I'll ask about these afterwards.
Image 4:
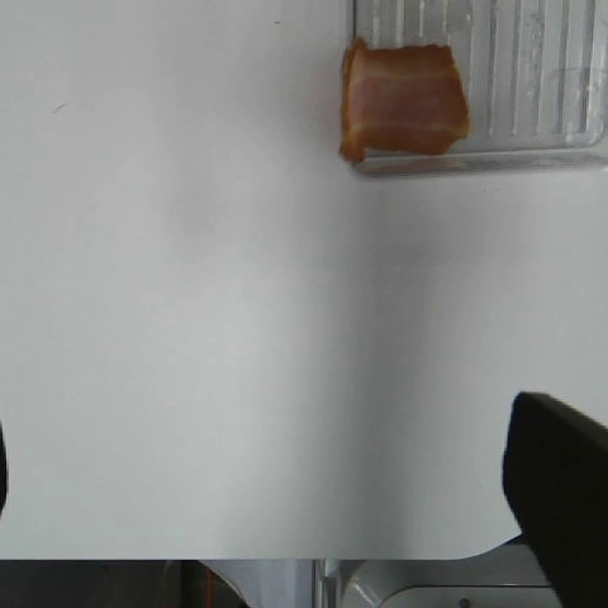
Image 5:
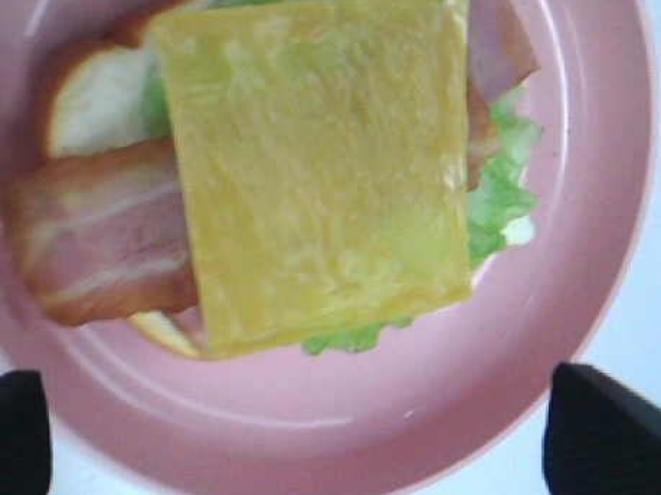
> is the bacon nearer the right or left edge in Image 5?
Left.
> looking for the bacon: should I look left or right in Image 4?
Right.
